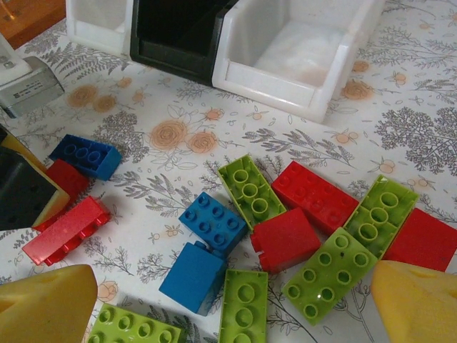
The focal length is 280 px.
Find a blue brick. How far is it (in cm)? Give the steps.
Pixel: (96, 160)
Edges: (55, 149), (117, 166)
Span in pixels = √((117 - 55)² + (166 - 149)²) = 64 px
Actual span ≈ 6.8 cm
Distance from the camera = focal length · actual span / span in pixels = 280 · 6.8 / 64 = 29.8 cm
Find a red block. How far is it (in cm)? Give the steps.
Pixel: (288, 241)
Edges: (261, 251), (312, 228)
Span in pixels = √((312 - 261)² + (251 - 228)²) = 56 px
Actual span ≈ 3.9 cm
Distance from the camera = focal length · actual span / span in pixels = 280 · 3.9 / 56 = 19.5 cm
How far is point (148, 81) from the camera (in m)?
0.354
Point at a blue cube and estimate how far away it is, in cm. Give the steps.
Pixel: (211, 221)
Edges: (191, 204), (238, 242)
Span in pixels = √((238 - 191)² + (242 - 204)²) = 60 px
Actual span ≈ 4.9 cm
Distance from the camera = focal length · actual span / span in pixels = 280 · 4.9 / 60 = 22.9 cm
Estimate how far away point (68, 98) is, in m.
0.360
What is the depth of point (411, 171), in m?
0.243
